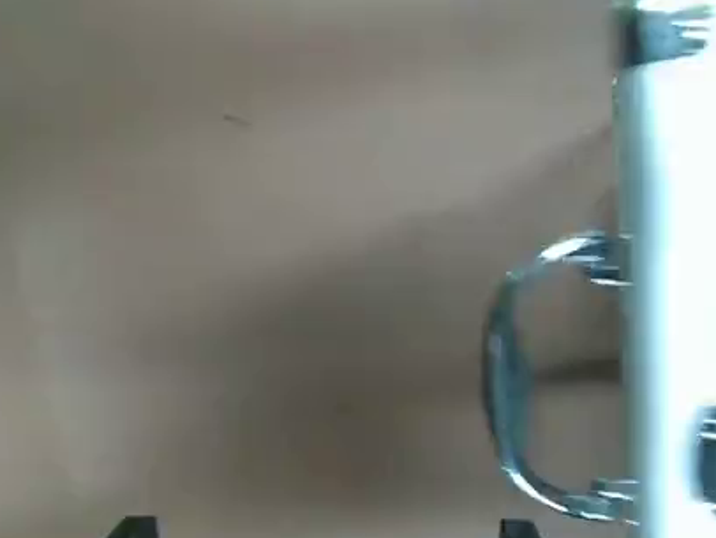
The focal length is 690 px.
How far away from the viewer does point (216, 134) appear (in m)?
0.46

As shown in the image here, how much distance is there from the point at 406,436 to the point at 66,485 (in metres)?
0.26

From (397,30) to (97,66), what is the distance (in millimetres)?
198

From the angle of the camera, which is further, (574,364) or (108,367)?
(108,367)

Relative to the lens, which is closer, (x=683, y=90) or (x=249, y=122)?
(x=683, y=90)

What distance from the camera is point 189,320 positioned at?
47.3 centimetres

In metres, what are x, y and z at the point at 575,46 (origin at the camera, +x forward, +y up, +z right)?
(0.422, 0.134, 0.132)

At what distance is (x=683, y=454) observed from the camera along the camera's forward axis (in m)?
0.19

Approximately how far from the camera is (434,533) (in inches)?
18.46

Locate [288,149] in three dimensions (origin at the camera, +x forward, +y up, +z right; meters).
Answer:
(0.451, 0.077, -0.045)

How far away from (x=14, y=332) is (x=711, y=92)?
47.0 centimetres

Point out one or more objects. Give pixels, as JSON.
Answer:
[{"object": "curved handle", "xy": [505, 396]}]

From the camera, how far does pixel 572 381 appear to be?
1.460ft

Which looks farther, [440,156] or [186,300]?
[186,300]

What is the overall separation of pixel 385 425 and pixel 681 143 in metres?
0.32

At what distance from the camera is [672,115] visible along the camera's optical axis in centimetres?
17.9

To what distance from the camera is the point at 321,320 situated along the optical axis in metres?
0.46

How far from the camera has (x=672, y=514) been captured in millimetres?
191
